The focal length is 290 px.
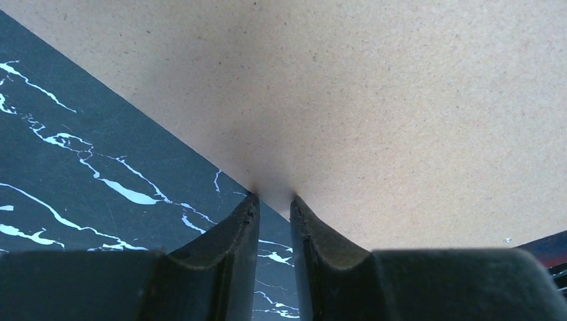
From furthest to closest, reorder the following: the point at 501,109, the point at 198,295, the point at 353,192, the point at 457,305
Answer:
the point at 353,192 → the point at 501,109 → the point at 198,295 → the point at 457,305

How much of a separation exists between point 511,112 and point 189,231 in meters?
0.166

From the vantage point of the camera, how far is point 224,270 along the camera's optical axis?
61mm

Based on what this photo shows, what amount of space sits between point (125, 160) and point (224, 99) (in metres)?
0.055

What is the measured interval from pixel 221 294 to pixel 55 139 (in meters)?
0.105

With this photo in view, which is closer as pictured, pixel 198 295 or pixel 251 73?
pixel 198 295

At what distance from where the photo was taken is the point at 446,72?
0.339 feet

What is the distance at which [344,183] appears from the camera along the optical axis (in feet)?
0.469

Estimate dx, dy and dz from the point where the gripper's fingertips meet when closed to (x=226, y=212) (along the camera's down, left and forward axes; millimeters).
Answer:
(9, 26, 7)

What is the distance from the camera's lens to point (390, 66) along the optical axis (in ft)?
0.330

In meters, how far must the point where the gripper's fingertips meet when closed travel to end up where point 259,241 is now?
0.042

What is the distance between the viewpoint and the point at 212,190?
5.64 inches

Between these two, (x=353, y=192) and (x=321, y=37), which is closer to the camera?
(x=321, y=37)

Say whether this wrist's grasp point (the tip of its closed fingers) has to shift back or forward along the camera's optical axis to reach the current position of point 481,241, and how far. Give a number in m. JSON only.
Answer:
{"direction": "forward", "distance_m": 0.043}

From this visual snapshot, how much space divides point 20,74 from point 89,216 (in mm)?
79

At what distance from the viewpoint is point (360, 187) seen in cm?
14.6

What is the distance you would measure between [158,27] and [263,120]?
48 mm

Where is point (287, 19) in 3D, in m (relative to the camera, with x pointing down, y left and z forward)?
(-0.044, -0.003, 0.089)

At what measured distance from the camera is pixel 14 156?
120 millimetres

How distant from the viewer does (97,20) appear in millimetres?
86

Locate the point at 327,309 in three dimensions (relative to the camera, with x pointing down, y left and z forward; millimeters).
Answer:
(29, -10, 58)

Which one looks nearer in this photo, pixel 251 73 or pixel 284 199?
pixel 251 73

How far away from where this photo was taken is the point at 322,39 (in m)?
0.093

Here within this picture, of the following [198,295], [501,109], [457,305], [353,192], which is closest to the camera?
[457,305]

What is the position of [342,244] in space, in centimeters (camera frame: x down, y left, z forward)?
(2.3, -1.8, 8.2)

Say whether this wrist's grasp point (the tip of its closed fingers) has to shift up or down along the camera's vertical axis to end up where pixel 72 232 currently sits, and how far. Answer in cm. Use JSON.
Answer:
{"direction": "down", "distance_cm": 2.0}

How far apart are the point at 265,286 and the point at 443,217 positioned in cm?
13.5
